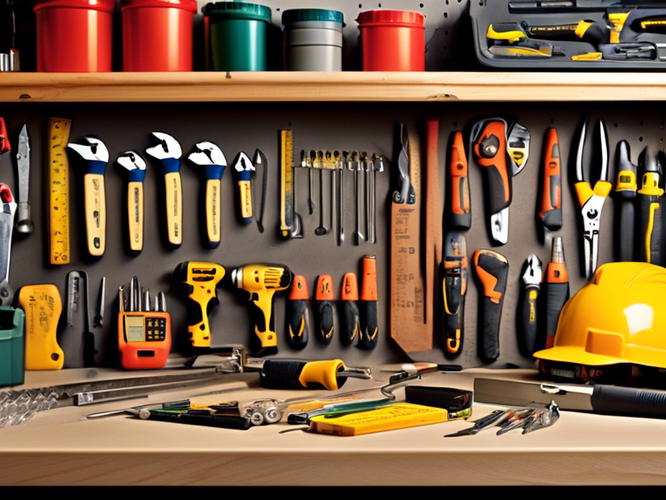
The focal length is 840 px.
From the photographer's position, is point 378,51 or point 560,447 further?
point 378,51

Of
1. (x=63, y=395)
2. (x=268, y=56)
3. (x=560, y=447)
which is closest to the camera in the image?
(x=560, y=447)

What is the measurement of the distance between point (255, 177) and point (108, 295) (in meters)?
0.45

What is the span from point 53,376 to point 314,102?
2.89 ft

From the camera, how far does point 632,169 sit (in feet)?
6.62

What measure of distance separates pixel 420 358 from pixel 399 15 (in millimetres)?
807

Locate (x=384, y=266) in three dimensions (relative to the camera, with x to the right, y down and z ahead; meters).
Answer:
(0.13, 0.04, 2.06)

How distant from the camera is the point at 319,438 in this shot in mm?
1373

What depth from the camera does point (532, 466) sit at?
1316mm

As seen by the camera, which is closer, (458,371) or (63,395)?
(63,395)

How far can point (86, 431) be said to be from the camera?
1415 mm

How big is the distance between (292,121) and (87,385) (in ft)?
2.54

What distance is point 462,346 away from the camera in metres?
2.06

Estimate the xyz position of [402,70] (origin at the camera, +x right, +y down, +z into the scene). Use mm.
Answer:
(151, -389, 1833)

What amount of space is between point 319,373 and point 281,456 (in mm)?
456

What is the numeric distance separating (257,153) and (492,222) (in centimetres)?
59

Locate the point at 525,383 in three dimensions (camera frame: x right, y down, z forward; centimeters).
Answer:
(36, 25, 159)

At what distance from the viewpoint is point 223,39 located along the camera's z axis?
1.83m

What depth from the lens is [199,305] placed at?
6.59 ft

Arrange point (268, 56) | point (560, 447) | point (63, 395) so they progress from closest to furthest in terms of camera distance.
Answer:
point (560, 447) → point (63, 395) → point (268, 56)

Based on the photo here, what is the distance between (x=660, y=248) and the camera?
79.4 inches

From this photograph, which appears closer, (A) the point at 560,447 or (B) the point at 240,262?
(A) the point at 560,447

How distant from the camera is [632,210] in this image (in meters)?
2.02
